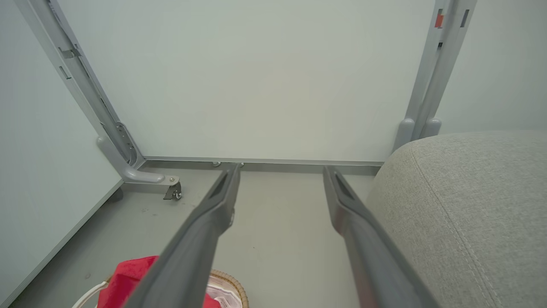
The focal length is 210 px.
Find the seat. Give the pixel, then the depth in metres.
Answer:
(470, 205), 0.230 metres

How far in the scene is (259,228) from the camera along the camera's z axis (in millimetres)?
626

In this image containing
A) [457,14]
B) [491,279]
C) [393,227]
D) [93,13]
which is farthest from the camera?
[93,13]

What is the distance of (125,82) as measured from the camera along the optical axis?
0.661m

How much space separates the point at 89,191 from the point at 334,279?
74.6cm

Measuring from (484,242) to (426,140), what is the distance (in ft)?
0.646

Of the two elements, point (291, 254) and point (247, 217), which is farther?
point (247, 217)

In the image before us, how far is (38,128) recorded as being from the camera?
0.497m

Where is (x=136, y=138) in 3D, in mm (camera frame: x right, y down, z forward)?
(-527, -56, 802)

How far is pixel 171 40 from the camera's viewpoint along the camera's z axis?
0.561m

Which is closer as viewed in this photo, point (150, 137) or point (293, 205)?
point (293, 205)

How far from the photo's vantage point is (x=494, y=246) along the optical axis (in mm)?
193

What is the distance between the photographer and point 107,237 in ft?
2.137

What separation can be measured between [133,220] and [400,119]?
89.8 cm

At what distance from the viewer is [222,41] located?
0.544m

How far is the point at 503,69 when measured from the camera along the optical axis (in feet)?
1.563

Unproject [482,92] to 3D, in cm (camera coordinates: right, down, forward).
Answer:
(53.6, -15.6, 51.7)

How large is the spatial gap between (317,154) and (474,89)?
445 mm
